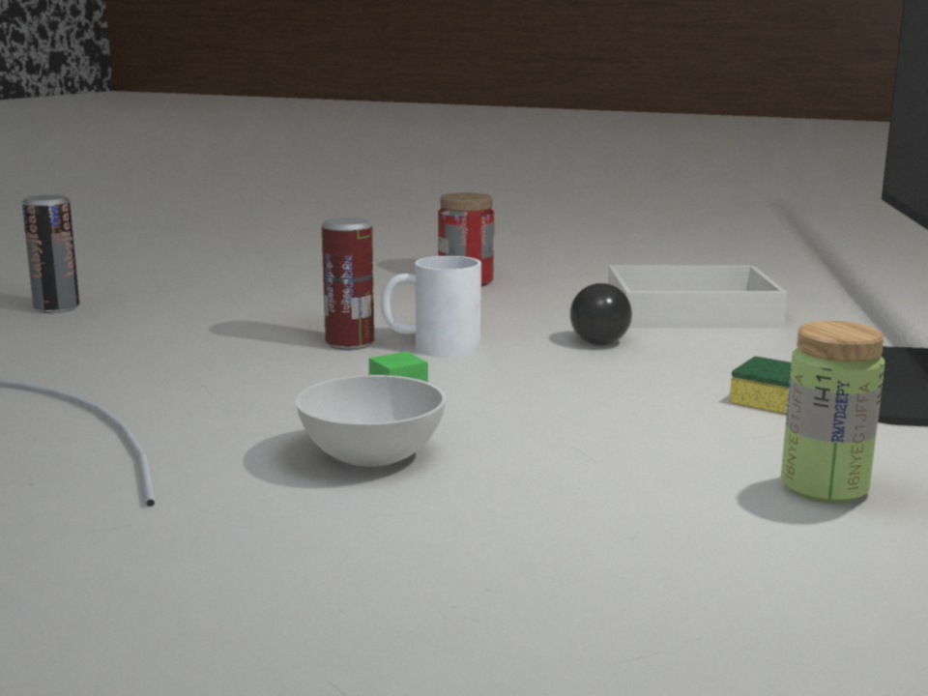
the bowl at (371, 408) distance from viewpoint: 93.6 cm
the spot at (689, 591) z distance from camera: 68.5 cm
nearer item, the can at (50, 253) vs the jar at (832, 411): the jar
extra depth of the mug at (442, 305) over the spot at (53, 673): 54.2 cm
